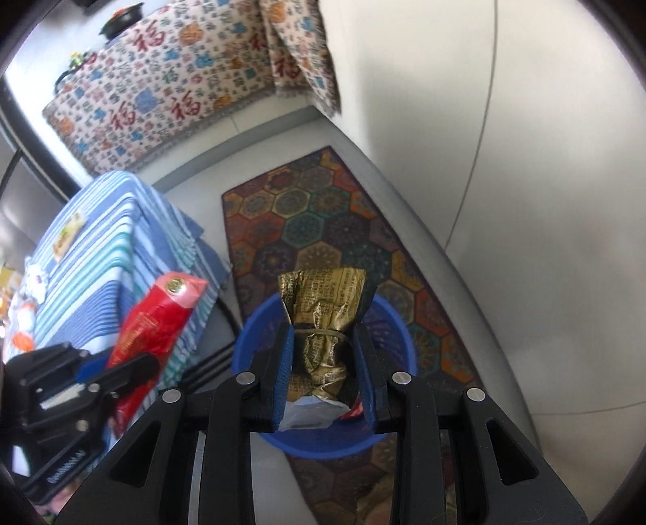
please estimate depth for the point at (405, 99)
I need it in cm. 36.2 centimetres from the camera.
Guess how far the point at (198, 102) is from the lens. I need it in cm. Its depth is about 71.9 centimetres.
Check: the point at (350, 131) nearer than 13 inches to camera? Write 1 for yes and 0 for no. 0
